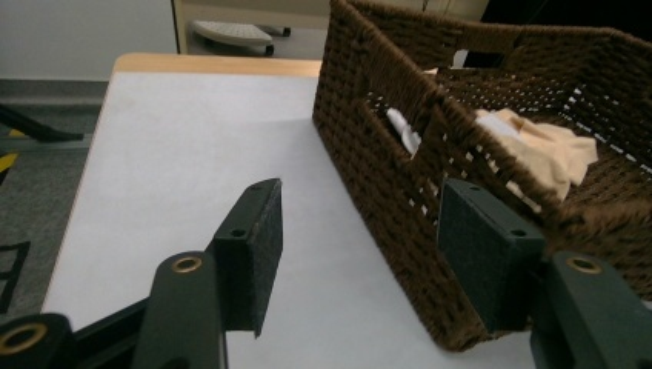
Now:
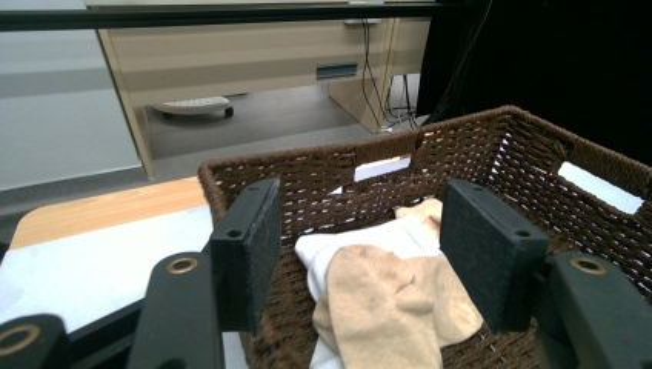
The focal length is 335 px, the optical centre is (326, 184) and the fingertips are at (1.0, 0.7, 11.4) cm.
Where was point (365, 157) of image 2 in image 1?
[468, 41]
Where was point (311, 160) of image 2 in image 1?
[422, 27]
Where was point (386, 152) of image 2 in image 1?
[487, 43]
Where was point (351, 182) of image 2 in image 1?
[448, 65]
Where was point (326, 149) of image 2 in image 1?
[440, 19]
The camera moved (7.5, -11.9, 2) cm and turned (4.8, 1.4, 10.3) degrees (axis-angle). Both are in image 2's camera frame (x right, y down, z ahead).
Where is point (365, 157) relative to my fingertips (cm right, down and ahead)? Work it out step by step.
In image 1: (468, 41)
Lens distortion: small
Without the rotation = (468, 41) rotated by (-4.8, -1.4, -10.3) degrees = (430, 53)
Shift in y = 53 - 157 = -104 px
Pixels from centre = 53 - 184 = -131 px
Depth = (focal length · move down - pixels from centre · move ahead) / shift = (335 · (-11.9) - (-131) · 2) / (-104) = (-3986.5 - (-262)) / (-104) = -3724.5 / (-104) = 35.8 cm
Right of the camera = (x - centre x) · depth / focal length = (365 - 326) · 35.8 / 335 = 4.2 cm
Down from the camera = (y - centre y) · depth / focal length = (157 - 184) · 35.8 / 335 = -2.9 cm
From the fingertips = (right, down, depth) - fingertips = (4.2, -2.9, 35.8) - (1.0, 0.7, 11.4) = (3.2, -3.6, 24.4) cm
Between the fingers? no
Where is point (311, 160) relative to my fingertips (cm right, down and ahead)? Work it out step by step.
In image 1: (422, 27)
Lens distortion: small
Without the rotation = (422, 27) rotated by (-4.8, -1.4, -10.3) degrees = (384, 48)
Shift in y = 48 - 160 = -112 px
Pixels from centre = 48 - 184 = -136 px
Depth = (focal length · move down - pixels from centre · move ahead) / shift = (335 · (-11.9) - (-136) · 2) / (-112) = (-3986.5 - (-272)) / (-112) = -3714.5 / (-112) = 33.2 cm
Right of the camera = (x - centre x) · depth / focal length = (311 - 326) · 33.2 / 335 = -1.5 cm
Down from the camera = (y - centre y) · depth / focal length = (160 - 184) · 33.2 / 335 = -2.4 cm
From the fingertips = (right, down, depth) - fingertips = (-1.5, -2.4, 33.2) - (1.0, 0.7, 11.4) = (-2.5, -3.1, 21.8) cm
Between the fingers? no
